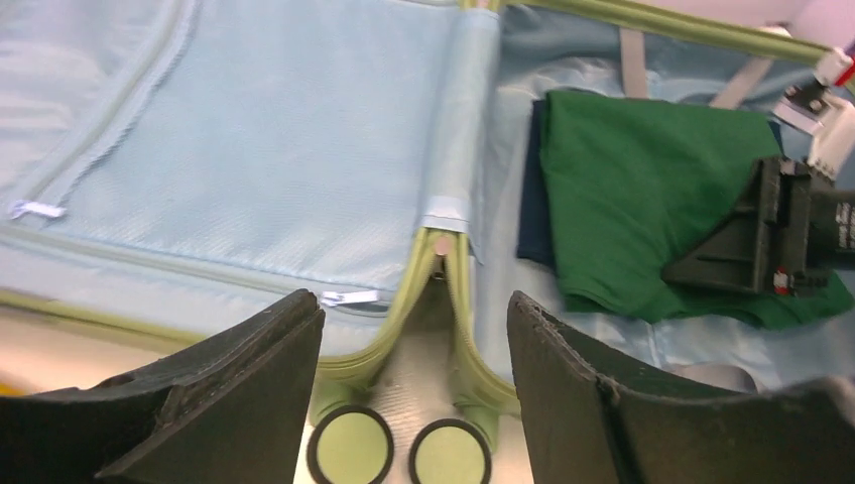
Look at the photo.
- Which way in the image, up or down, should the robot move the navy cloth at [535, 251] to put it at the green cloth at [645, 160]?
- up
- which direction does the green cloth at [645, 160] have to move sideways to be centered in the pic?
- left
- Which horizontal direction in the frame should the gripper slide to get away from the navy cloth at [535, 251]?
- left
- Picture the gripper moving 40cm forward the way it points: would its fingertips end up past the green cloth at [645, 160]? Return a boolean.
- true
